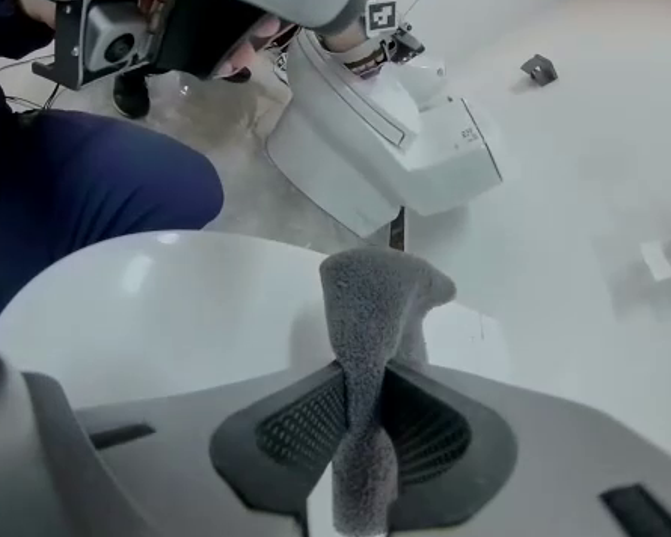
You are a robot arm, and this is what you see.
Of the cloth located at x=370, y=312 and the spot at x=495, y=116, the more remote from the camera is the spot at x=495, y=116.
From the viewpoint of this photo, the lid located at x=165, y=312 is 12.0 centimeters away.
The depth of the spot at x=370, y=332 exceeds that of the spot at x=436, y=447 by 3.6 centimeters.
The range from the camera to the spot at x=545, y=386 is 38.3 centimeters.
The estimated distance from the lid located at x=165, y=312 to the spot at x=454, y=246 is 87.2 centimeters.
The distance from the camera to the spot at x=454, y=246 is 78.8 centimeters.
